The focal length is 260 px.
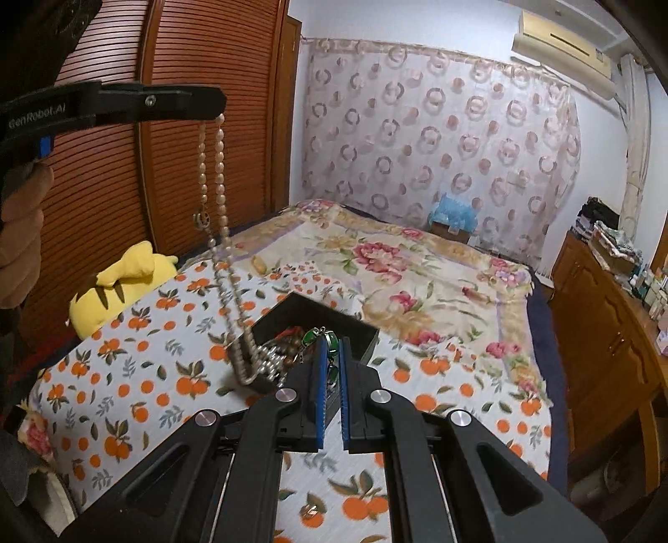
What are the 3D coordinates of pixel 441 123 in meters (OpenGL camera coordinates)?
(0.808, 1.178, -1.533)

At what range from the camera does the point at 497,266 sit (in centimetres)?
114.5

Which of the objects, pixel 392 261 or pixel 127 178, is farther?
pixel 392 261

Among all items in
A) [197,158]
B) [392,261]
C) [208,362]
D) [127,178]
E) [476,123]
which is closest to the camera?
[208,362]

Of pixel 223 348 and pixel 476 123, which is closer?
pixel 223 348

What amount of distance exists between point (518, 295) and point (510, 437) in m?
0.996

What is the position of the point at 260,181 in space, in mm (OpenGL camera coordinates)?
(-388, 539, -1267)

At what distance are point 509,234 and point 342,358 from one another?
2086mm

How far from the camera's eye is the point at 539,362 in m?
0.645

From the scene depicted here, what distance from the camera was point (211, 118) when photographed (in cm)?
10.0

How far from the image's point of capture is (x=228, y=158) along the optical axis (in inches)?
39.68

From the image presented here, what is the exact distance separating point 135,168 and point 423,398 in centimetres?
104.6

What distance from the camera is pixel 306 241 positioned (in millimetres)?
1190

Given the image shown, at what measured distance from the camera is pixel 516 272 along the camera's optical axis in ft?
3.586

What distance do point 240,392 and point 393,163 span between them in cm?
200.3

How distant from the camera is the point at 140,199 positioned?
0.714m

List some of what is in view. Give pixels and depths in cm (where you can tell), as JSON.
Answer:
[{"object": "yellow plush toy", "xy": [121, 284], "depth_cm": 54.2}, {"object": "necklace", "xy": [219, 201]}, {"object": "floral bedspread", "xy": [418, 267], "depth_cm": 109.2}, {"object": "orange-print cloth", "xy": [146, 376], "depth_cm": 26.2}, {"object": "black jewelry box", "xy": [309, 318], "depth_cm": 34.3}, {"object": "wooden wardrobe", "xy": [209, 167]}]

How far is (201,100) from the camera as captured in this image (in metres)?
0.089
